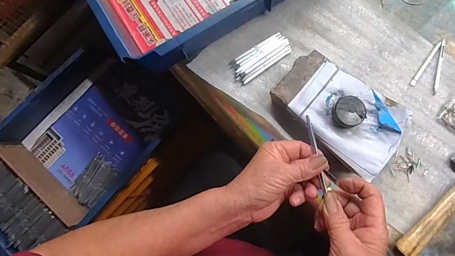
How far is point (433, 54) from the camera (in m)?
0.436
